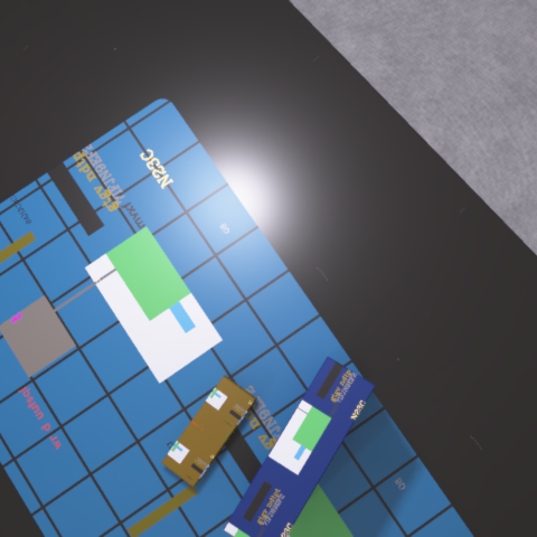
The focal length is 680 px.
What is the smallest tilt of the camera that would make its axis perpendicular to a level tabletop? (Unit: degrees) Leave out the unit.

10

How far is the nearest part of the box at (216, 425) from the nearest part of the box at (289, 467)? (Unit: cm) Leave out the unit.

3

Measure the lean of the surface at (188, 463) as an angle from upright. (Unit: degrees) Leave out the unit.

90

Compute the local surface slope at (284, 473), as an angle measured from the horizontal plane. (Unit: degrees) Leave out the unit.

0

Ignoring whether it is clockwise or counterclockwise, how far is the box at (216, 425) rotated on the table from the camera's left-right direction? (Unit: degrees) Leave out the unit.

54

